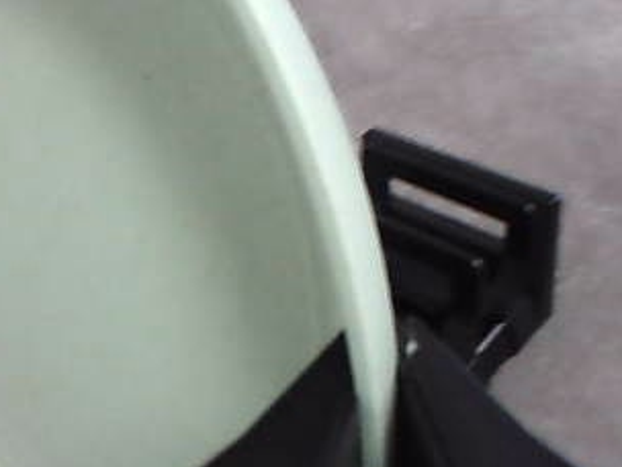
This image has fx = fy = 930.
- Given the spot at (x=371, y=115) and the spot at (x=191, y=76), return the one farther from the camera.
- The spot at (x=371, y=115)
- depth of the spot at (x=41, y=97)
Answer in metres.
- 0.18 m
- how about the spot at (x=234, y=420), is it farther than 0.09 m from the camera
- Yes
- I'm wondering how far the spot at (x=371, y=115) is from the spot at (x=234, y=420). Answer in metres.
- 0.52 m
